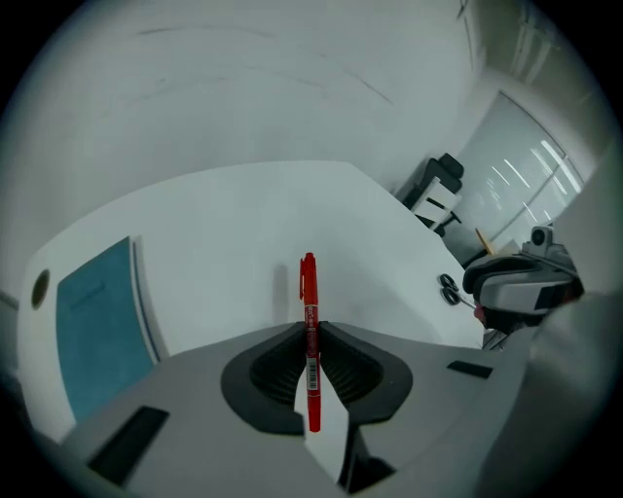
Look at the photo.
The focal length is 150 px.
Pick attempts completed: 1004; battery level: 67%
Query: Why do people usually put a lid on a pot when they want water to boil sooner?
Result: The lid traps heat and steam, so the water warms up faster.
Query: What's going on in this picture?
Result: A gripper holds a red pen above a white table, with a blue notebook or folder on the left and scissors on the right.
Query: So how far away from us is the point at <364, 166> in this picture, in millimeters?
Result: roughly 863 mm
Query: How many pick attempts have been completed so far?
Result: 1004 pick attempts have been completed.
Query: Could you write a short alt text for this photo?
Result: Wide-angle view of a red pen held in a gripper over a white table.
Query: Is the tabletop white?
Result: Yes, it's white.
